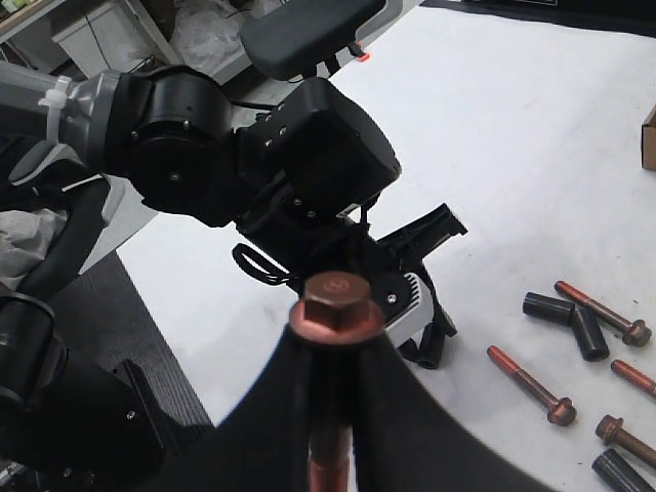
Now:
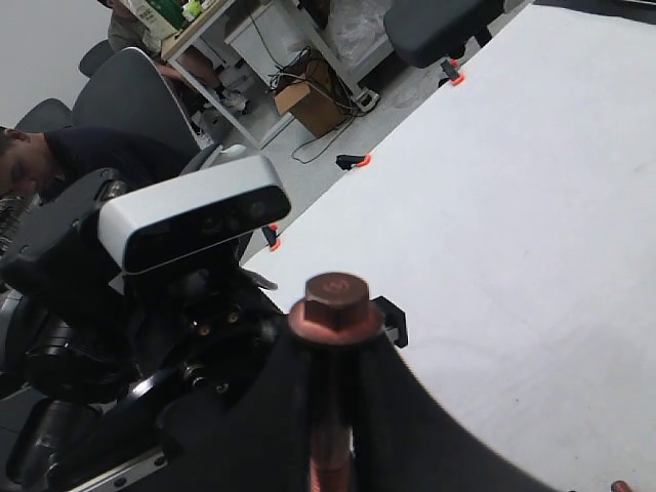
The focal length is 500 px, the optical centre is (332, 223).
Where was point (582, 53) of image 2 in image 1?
[468, 38]
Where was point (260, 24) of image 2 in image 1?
[96, 27]
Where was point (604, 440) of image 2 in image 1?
[542, 263]
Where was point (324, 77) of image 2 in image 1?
hidden
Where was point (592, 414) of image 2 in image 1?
[530, 251]
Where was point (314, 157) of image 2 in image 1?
hidden
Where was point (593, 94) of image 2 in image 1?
[483, 63]
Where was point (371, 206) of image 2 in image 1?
hidden
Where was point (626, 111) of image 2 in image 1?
[510, 72]
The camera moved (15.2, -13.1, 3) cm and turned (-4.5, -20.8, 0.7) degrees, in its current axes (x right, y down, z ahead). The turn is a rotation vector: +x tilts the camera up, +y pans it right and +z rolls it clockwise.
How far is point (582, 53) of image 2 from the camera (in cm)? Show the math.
Same point in image 1: (468, 38)
Lens distortion: small
Corrected for the turn = (468, 38) rotated by (4.5, 20.8, -0.7) degrees = (703, -54)
Disparity in x = 703 - 582 = 121 px
Pixels from centre = 703 - 332 = 371 px
Depth = (focal length * move right - pixels from centre * move ahead) / disparity = (500 * 15.2 - 371 * 3) / 121 = (7600 - 1113) / 121 = 6487 / 121 = 53.6 cm
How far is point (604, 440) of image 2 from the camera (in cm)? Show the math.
Same point in image 1: (542, 263)
Lens distortion: small
Corrected for the turn = (542, 263) rotated by (4.5, 20.8, -0.7) degrees = (807, 224)
Disparity in y = 224 - 440 = -216 px
Pixels from centre = 224 - 223 = 1 px
Depth = (focal length * move down - pixels from centre * move ahead) / disparity = (500 * (-13.1) - 1 * 3) / (-216) = (-6550 - 3) / (-216) = -6553 / (-216) = 30.3 cm
